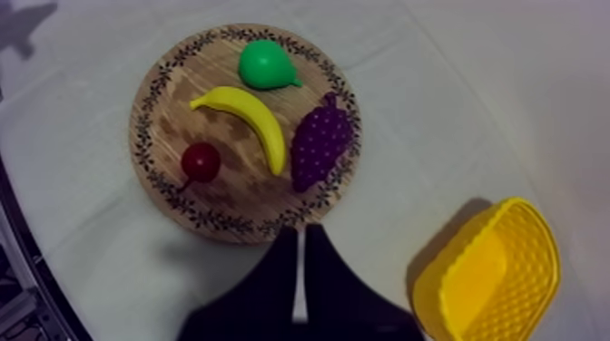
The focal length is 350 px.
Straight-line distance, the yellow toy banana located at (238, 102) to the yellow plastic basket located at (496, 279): forty-seven centimetres.
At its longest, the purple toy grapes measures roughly ten centimetres.
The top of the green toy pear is five centimetres above the work surface.
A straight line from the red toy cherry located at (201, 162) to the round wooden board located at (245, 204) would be eight centimetres long.
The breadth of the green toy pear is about seven centimetres.
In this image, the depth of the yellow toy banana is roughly forty-two centimetres.
